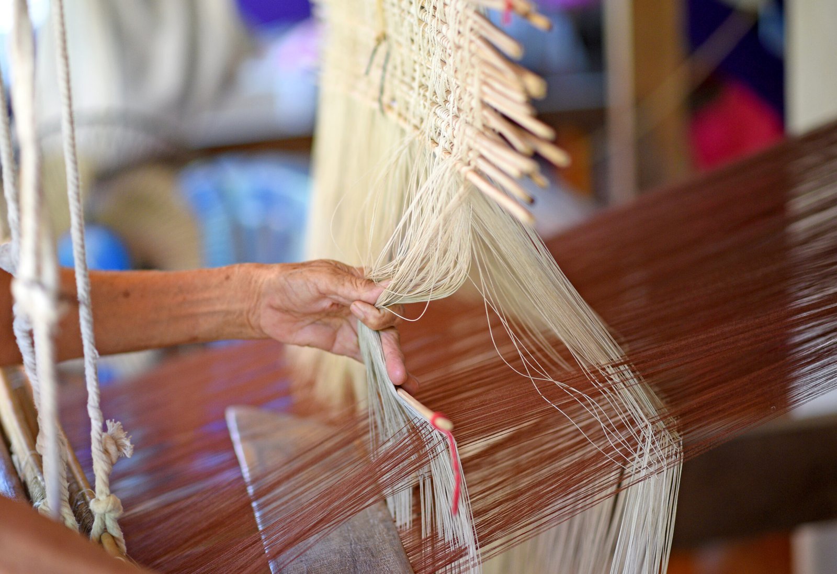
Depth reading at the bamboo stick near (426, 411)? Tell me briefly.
Maybe 1033 mm.

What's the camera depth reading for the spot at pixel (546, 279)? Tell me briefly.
1140 mm, roughly.

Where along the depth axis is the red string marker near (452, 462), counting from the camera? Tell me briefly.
It's roughly 1029 mm from the lens.

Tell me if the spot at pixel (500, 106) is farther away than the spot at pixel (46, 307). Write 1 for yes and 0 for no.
1

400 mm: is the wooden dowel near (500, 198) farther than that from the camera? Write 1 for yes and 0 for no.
1

